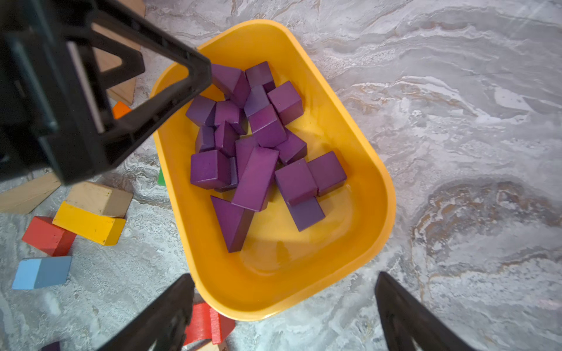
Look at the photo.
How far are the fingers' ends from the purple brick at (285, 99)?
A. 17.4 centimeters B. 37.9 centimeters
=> A
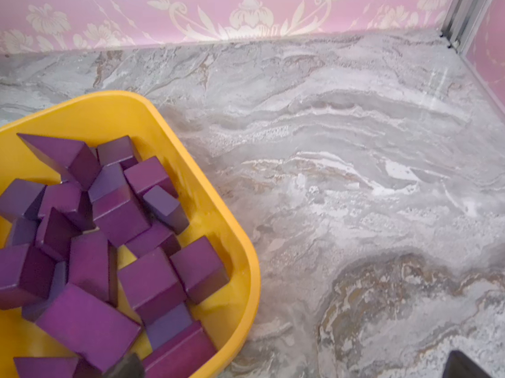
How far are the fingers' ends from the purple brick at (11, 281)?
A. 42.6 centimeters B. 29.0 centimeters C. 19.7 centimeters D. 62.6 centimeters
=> C
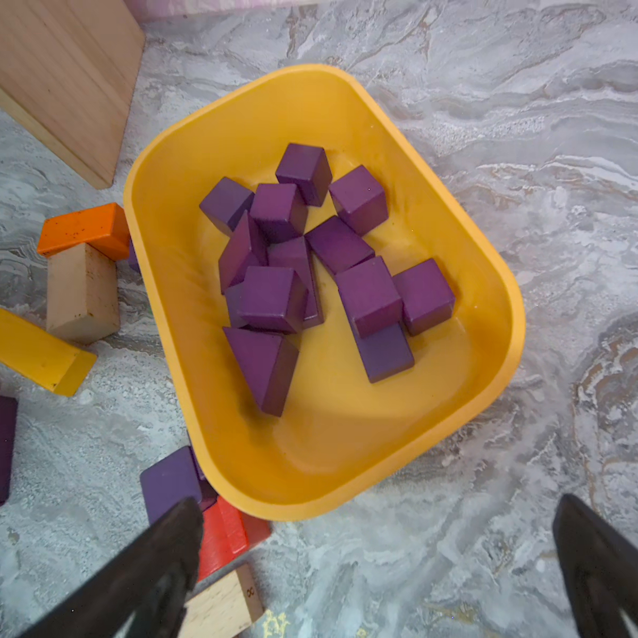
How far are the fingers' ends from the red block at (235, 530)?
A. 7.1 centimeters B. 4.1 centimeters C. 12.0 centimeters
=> C
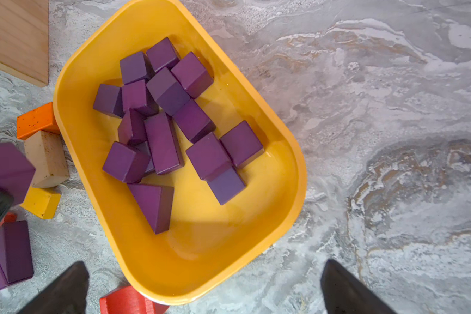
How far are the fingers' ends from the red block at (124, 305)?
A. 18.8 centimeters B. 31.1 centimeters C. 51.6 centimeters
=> A
